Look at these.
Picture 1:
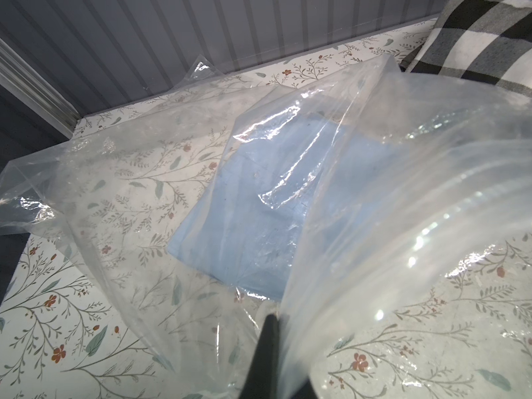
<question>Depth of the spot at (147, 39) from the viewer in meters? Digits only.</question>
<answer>0.463</answer>
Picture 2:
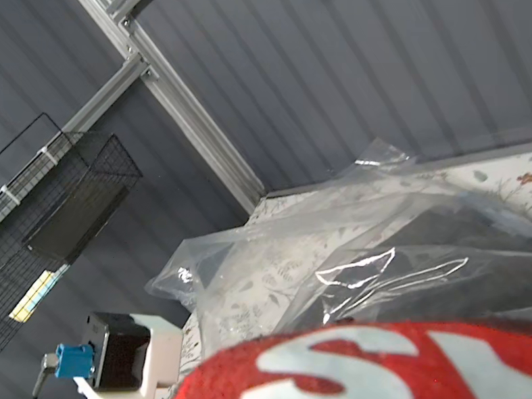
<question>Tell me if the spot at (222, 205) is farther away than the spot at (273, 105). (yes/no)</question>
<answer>Yes</answer>
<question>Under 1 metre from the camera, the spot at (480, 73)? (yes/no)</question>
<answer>Yes</answer>
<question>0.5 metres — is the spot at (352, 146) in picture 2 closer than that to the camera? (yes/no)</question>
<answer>No</answer>
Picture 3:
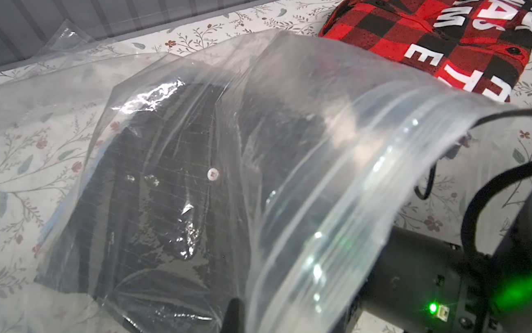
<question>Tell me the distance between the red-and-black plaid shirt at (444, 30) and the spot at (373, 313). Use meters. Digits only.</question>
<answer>0.385</answer>
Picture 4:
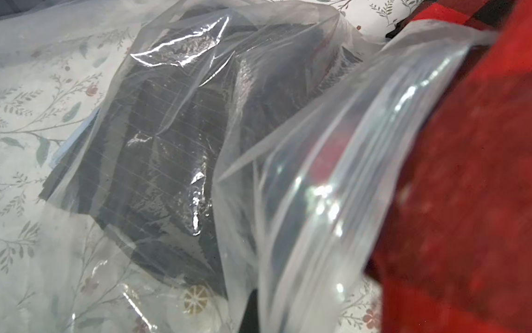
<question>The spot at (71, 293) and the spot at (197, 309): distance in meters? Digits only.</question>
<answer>0.119</answer>
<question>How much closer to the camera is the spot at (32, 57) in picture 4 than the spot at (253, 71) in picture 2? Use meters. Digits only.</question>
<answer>0.366</answer>
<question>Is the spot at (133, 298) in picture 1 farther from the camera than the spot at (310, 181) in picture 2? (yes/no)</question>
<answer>No</answer>
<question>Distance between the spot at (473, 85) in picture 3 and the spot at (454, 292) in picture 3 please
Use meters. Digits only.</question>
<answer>0.269</answer>
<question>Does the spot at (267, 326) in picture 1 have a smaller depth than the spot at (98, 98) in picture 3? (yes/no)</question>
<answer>Yes</answer>
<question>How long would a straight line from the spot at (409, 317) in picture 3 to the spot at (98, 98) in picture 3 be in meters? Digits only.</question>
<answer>0.459</answer>
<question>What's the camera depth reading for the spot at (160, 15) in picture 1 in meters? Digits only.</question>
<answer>0.434</answer>
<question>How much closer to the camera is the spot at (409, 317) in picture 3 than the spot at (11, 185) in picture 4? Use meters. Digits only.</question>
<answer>0.190</answer>
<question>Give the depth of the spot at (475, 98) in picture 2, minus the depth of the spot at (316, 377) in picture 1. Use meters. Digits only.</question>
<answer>0.431</answer>
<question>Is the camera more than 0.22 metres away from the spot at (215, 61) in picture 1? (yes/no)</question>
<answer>Yes</answer>
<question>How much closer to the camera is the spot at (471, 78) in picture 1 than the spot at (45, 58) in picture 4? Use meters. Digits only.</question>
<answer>0.145</answer>
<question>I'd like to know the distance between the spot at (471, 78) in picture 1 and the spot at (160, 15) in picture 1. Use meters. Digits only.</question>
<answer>0.528</answer>
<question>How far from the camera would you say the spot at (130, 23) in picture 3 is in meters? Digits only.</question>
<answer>0.487</answer>
